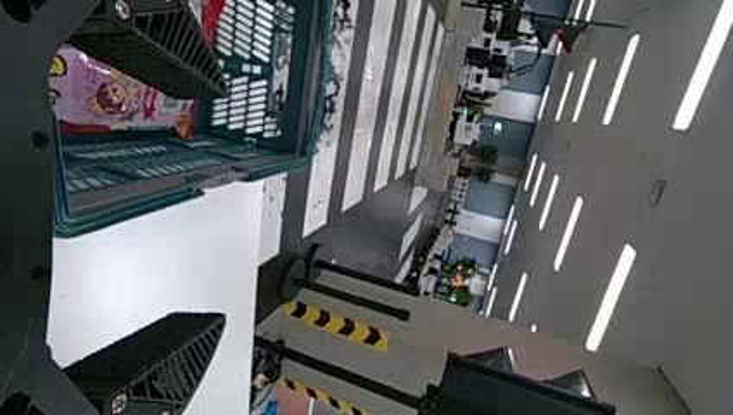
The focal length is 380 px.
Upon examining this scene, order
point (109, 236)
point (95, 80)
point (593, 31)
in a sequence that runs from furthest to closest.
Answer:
point (593, 31)
point (109, 236)
point (95, 80)

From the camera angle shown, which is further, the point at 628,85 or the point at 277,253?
the point at 628,85

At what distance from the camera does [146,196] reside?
24.8 centimetres

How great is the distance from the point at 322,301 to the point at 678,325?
2563 mm

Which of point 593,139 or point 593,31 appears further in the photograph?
point 593,31

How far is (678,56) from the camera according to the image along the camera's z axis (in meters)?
3.783

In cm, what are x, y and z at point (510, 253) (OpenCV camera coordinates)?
(426.6, 141.1, 1108.0)

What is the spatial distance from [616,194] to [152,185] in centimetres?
520.6

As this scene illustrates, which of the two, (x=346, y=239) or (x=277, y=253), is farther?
(x=346, y=239)

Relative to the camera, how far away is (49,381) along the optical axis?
127 mm

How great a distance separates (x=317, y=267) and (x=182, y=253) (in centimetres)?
258.3

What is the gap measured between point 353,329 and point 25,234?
263.3 cm

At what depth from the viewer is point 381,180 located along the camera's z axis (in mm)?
4460

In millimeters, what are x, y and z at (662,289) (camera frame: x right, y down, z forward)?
(2359, 669, 2957)

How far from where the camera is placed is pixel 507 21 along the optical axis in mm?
8722

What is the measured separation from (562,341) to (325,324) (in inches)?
72.54

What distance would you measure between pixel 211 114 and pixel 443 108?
6.922 m

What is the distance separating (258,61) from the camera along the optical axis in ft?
1.442

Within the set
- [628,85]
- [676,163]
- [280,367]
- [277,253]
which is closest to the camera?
[277,253]

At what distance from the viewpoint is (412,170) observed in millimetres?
6310

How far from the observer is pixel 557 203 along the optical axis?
23.954 feet

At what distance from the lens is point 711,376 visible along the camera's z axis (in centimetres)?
224.4

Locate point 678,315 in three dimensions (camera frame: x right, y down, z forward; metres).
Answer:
(2.251, 0.795, 2.681)
